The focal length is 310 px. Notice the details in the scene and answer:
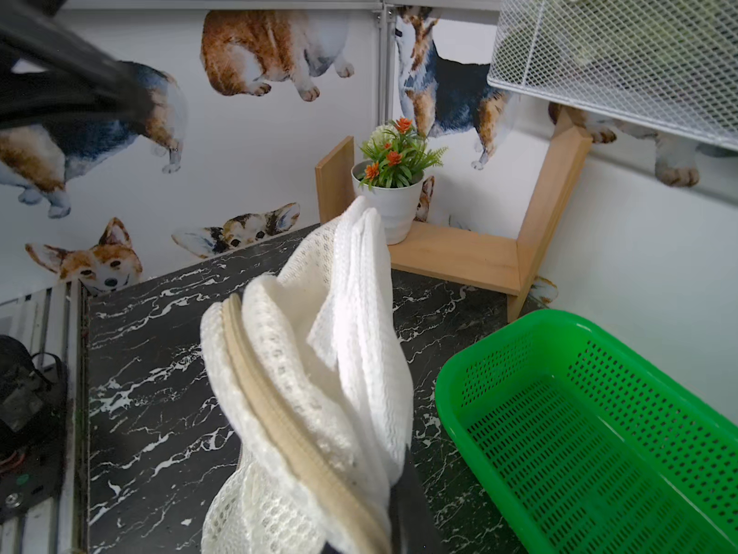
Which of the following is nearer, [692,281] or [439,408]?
[439,408]

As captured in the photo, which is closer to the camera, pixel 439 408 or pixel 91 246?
pixel 439 408

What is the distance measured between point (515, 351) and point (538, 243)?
15.5 cm

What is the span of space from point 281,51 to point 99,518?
2.400ft

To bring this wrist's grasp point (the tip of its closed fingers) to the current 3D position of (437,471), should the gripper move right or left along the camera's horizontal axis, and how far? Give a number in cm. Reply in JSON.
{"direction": "right", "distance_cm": 8.1}

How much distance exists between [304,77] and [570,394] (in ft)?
2.456

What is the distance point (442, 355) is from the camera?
49.9 centimetres

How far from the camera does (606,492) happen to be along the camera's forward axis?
0.349 m

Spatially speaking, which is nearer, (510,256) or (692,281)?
(692,281)

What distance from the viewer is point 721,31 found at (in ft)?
0.790

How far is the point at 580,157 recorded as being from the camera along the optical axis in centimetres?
36.4

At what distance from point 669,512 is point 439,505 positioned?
0.863ft

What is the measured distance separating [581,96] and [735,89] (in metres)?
0.122

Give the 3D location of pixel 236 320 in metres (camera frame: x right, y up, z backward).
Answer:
(-0.044, -0.014, -0.105)

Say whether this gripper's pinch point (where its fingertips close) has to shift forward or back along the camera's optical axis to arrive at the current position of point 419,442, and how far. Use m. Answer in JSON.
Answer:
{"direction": "forward", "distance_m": 0.306}

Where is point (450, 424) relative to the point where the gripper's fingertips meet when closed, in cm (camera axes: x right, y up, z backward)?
(8.2, -9.4, -22.7)

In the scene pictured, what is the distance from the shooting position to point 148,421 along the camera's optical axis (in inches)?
17.05

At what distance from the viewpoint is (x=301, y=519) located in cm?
7.7

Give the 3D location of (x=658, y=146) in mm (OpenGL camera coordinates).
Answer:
(382, 160, -390)

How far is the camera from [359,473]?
7.6 cm

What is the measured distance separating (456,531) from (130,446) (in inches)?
16.24

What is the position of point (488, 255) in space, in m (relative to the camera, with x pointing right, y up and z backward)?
(0.225, 0.036, -0.570)

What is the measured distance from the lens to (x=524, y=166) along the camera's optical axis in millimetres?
557

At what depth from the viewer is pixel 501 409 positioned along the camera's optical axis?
428 millimetres

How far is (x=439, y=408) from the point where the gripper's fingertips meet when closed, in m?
0.266

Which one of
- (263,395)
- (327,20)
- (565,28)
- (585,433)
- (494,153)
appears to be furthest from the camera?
(327,20)

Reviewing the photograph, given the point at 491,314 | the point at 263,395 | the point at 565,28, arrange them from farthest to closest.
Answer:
the point at 491,314 > the point at 565,28 > the point at 263,395
